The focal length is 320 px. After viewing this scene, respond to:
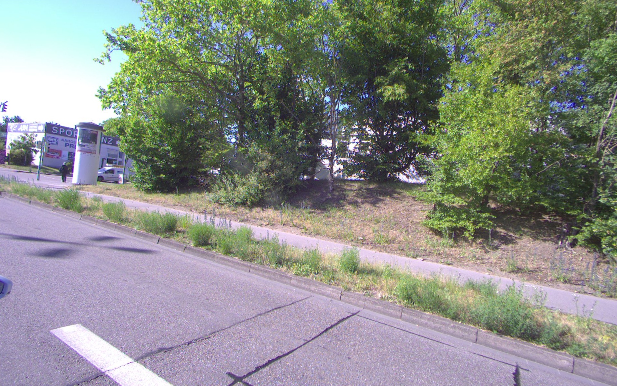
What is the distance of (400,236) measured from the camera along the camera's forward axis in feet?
33.6

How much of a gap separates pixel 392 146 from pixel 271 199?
6966mm

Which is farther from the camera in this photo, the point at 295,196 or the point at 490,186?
the point at 295,196

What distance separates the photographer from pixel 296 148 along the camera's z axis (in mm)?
15463

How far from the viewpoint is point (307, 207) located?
13227 millimetres

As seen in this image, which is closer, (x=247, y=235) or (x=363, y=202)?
(x=247, y=235)

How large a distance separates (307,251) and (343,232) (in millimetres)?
3326

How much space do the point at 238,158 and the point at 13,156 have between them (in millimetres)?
46138

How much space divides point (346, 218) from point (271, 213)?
3.18 metres

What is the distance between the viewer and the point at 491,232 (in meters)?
8.98

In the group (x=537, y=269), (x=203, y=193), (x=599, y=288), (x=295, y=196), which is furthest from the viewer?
(x=203, y=193)

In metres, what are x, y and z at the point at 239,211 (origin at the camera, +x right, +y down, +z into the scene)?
(-2.99, 0.39, 13.49)

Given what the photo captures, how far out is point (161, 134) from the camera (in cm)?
1581

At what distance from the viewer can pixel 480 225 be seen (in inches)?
408

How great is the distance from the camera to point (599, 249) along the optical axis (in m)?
8.11

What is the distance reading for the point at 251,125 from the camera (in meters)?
16.4

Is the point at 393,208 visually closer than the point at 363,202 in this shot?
Yes

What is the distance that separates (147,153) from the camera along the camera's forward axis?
1711 centimetres

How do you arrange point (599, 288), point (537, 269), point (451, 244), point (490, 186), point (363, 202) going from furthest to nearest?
point (363, 202)
point (490, 186)
point (451, 244)
point (537, 269)
point (599, 288)

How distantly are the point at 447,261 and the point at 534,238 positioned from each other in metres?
3.17

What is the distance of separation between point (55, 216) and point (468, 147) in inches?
498

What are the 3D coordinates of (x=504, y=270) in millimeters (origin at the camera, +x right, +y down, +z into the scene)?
(4815, 1625, 7856)

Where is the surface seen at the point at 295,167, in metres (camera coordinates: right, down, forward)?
(-0.66, -1.52, 14.57)
